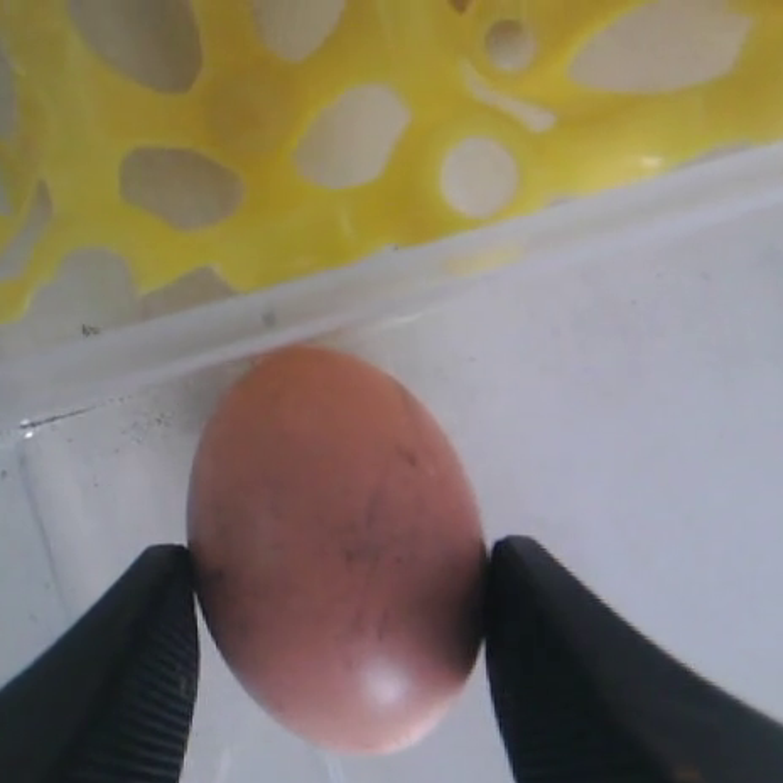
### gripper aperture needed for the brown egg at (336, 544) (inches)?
The brown egg at (336, 544): about 1.6in.

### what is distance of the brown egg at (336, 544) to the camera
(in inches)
Around 4.2in.

